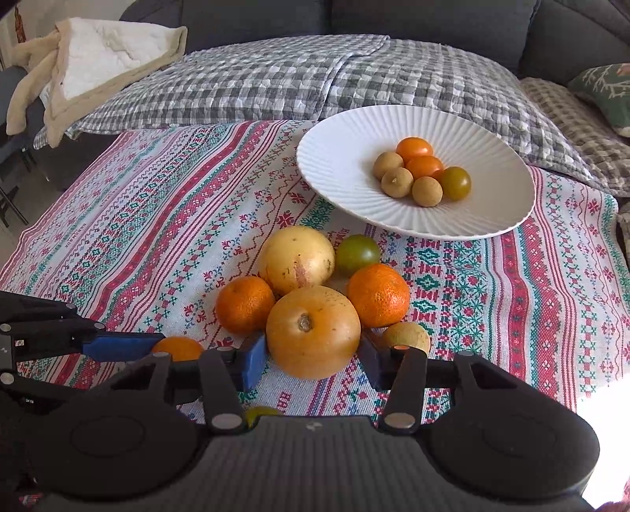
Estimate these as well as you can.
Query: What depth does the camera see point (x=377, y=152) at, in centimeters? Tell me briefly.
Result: Along the camera's viewing axis, point (x=377, y=152) is 27 cm out.
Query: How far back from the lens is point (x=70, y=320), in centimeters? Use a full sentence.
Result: From the viewpoint of this photo, point (x=70, y=320) is 12 cm away.
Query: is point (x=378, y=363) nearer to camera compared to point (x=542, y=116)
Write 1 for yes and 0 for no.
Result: 1
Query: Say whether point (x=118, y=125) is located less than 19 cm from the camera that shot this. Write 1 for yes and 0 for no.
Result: 0
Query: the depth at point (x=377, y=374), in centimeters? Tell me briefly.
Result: Looking through the camera, point (x=377, y=374) is about 10 cm away.
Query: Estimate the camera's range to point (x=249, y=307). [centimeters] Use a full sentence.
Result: The distance between the camera and point (x=249, y=307) comes out to 16 cm.
